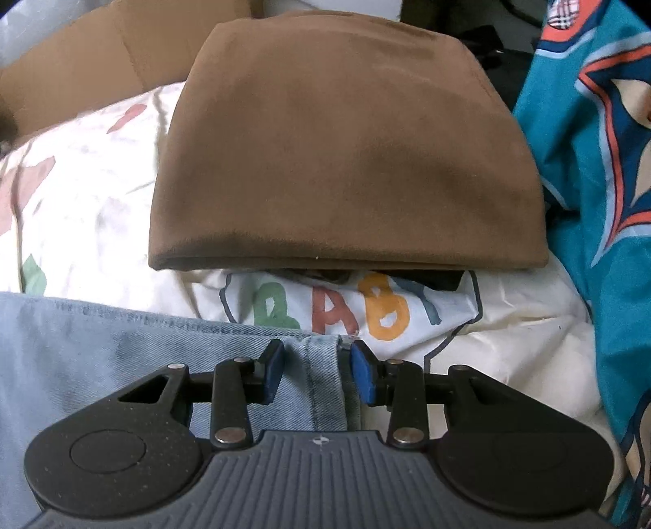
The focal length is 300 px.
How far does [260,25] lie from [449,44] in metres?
0.21

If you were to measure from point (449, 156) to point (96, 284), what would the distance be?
27.4 centimetres

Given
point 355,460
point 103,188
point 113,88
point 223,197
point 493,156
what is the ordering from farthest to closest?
point 113,88, point 103,188, point 493,156, point 223,197, point 355,460

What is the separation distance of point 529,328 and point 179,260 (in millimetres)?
232

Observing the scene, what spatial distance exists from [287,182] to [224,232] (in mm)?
45

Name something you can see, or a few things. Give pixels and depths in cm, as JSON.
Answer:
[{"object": "sheet", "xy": [90, 195], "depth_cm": 22.5}, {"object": "jeans", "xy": [102, 350], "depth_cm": 15.4}, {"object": "folded brown garment", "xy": [346, 143], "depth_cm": 17.3}]

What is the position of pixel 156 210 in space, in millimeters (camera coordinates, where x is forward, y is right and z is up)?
(154, -100, 39)

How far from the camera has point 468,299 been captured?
0.20 m

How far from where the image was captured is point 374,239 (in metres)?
0.17

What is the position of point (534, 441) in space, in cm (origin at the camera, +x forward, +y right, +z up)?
(4.9, 4.6, -3.7)

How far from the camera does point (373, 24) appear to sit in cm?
24.5

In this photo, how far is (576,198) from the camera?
201 mm

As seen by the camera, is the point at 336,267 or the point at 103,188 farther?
the point at 103,188

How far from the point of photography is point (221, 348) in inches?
6.46

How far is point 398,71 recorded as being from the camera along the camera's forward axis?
20.1 centimetres

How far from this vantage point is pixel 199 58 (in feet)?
0.59

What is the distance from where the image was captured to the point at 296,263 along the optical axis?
0.18 meters

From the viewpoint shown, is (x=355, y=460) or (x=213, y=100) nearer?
(x=355, y=460)
